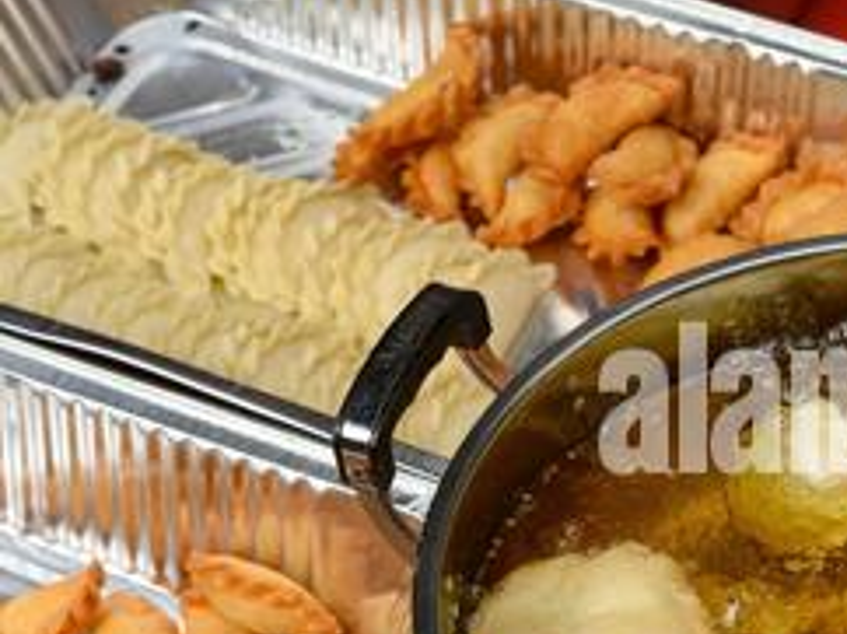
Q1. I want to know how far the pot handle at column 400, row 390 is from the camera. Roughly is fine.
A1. About 1.1 m.

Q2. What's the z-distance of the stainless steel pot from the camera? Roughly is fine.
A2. About 1.2 m.

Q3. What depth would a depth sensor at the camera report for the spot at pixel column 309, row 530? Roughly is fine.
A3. About 1.3 m.

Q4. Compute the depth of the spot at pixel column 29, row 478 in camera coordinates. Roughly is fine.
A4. About 1.4 m.

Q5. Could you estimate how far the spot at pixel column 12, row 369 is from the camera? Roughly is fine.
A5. About 1.3 m.

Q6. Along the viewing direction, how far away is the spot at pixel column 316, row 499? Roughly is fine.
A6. About 1.3 m.

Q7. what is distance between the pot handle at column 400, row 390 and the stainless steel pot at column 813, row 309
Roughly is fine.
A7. About 0.2 m.

